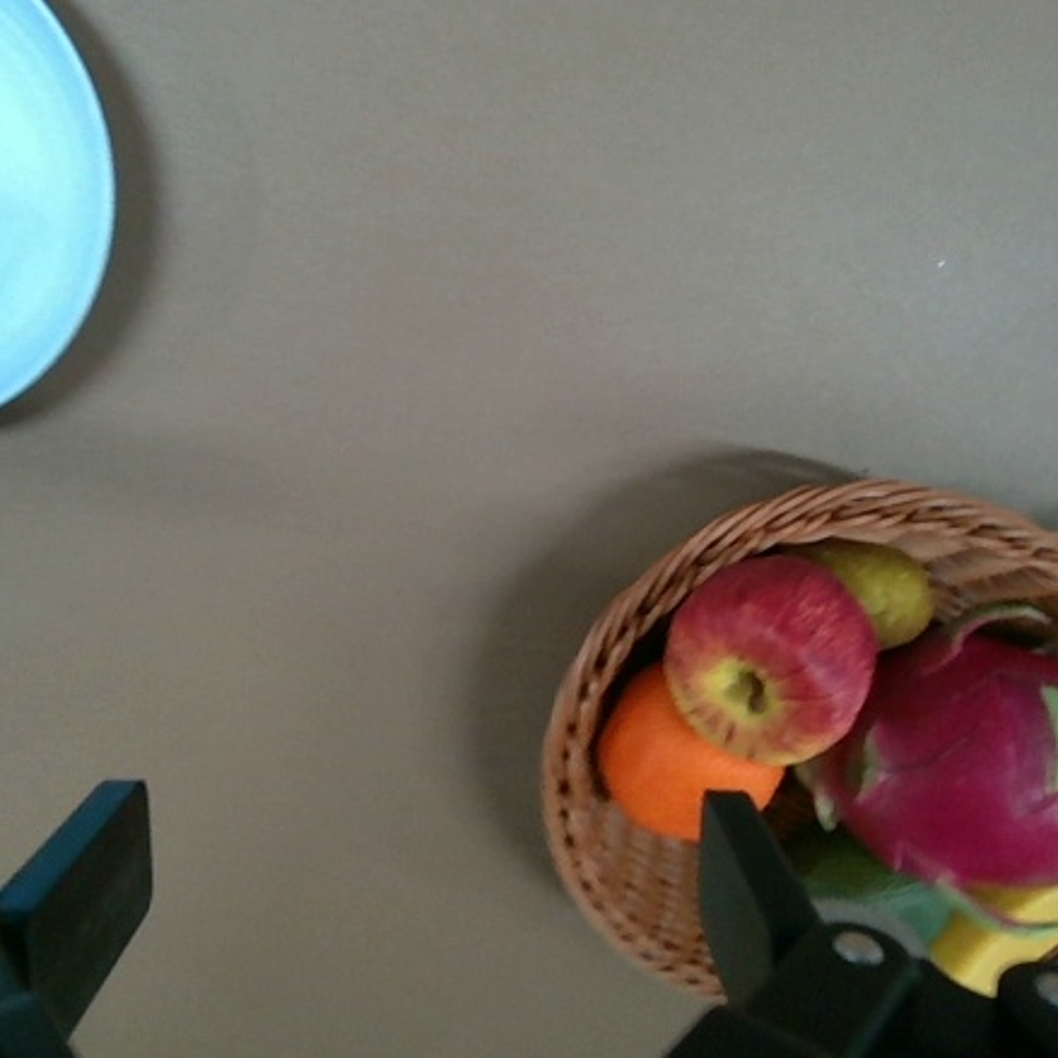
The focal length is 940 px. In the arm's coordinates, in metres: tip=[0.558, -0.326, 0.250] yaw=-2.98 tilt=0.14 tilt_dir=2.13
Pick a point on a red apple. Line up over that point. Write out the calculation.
Red apple: at (770, 647)
Where the gripper would land: (429, 511)
Gap right in the picture ≈ 0.113 m
Gap up in the picture ≈ -0.023 m
Picture right, in the arm's axes = (cos(yaw), sin(yaw)) = (cos(-2.98), sin(-2.98)) = (-0.987, -0.161)
Picture up, in the arm's axes = (-sin(yaw), cos(yaw)) = (0.161, -0.987)
Move = gap right × picture right + gap up × picture up = 0.113 × (-0.987, -0.161) + (-0.023) × (0.161, -0.987) = (-0.115, 0.005) m
New position = tip + move = (0.558, -0.326) + (-0.115, 0.005) = (0.443, -0.321) m
Length of the move = √((-0.115)² + 0.005²) = 0.115 m
Lined up before the move (within 0.02 m)? 0.115 ≥ 0.02, so no
